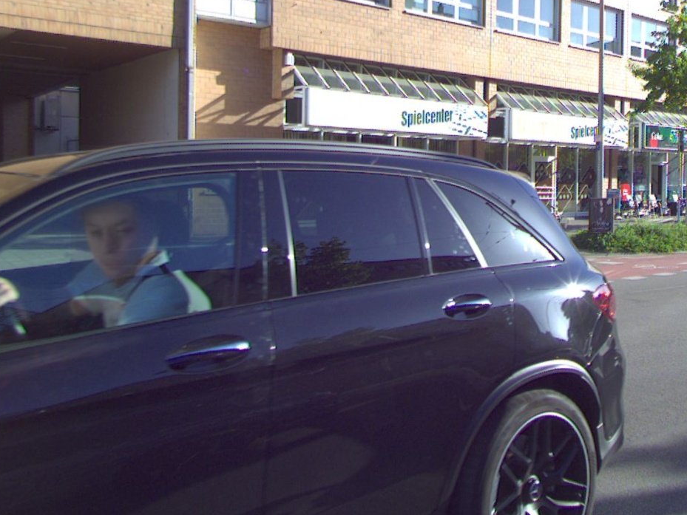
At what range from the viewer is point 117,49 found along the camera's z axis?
18.6 metres

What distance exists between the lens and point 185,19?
1734 cm

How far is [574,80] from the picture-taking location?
84.0ft

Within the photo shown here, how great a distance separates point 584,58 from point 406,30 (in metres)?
8.55

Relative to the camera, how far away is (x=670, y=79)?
64.2ft

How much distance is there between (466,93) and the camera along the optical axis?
2235 centimetres

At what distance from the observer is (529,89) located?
25.0m

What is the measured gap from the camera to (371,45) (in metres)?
20.4

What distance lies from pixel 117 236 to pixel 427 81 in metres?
20.8

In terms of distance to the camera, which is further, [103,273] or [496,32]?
[496,32]

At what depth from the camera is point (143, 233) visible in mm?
2077

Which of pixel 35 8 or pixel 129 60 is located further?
pixel 129 60

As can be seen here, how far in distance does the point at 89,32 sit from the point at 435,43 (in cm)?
1009

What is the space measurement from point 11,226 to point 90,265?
1.39 ft

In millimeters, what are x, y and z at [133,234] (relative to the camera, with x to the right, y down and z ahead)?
(-554, -63, 2034)

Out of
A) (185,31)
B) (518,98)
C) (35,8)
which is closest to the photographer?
(35,8)

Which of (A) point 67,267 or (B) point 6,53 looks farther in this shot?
(B) point 6,53

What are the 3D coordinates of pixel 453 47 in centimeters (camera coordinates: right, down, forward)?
(343, -627, 2215)

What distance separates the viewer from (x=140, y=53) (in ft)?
63.3

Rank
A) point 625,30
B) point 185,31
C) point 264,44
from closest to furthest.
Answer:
point 185,31
point 264,44
point 625,30

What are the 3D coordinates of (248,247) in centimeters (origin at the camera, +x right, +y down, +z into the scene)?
(-32, -4, 263)

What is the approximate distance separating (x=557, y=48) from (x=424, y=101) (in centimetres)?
710

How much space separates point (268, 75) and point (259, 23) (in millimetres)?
1316
